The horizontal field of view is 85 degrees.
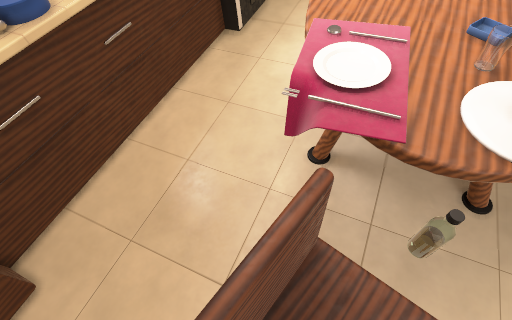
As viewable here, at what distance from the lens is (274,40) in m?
2.638

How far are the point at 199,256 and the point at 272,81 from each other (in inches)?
57.99

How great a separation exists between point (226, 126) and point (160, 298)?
3.828 ft

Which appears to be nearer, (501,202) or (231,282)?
(231,282)

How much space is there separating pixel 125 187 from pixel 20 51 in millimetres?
883

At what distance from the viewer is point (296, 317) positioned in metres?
0.867

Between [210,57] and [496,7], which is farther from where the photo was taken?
[210,57]

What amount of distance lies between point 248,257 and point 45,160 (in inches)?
59.79

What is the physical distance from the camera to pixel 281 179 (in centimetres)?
174.4

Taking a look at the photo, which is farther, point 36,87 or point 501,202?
point 501,202

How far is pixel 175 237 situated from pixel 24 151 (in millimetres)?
882

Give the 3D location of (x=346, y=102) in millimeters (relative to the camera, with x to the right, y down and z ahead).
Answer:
(329, -209, 1016)

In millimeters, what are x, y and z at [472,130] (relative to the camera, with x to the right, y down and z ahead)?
(691, -94, 894)

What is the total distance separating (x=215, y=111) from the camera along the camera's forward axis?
7.031 ft

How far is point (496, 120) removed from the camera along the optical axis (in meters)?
0.902

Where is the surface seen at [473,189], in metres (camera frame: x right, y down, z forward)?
(1.169, 0.159, 1.504)

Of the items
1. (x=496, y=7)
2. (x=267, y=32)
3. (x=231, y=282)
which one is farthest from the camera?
(x=267, y=32)

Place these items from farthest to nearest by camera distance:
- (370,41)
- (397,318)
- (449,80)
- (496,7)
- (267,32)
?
(267,32) > (496,7) > (370,41) > (449,80) > (397,318)

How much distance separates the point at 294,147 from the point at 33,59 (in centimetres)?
148.4

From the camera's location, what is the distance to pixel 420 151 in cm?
87.7

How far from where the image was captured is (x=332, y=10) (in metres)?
1.412

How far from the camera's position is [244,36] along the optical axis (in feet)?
8.916

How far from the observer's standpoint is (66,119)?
1.577 m
